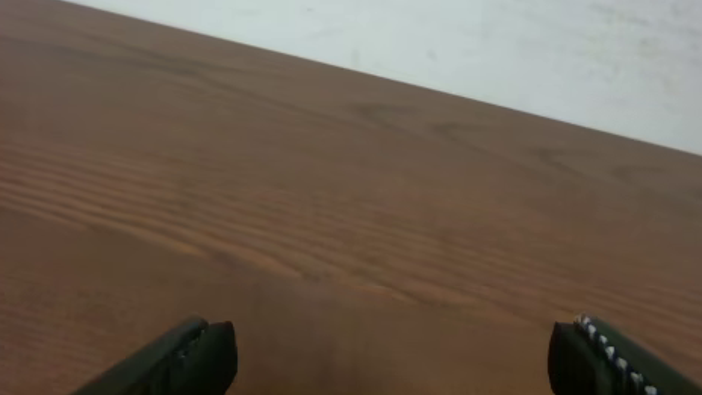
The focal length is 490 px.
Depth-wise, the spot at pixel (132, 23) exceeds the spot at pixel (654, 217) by 15.3 cm.
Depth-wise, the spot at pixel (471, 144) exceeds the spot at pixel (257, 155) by 8.0 cm.
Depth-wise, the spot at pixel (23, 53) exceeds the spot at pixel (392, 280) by 16.4 cm.
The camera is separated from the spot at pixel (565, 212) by 43.7 cm.
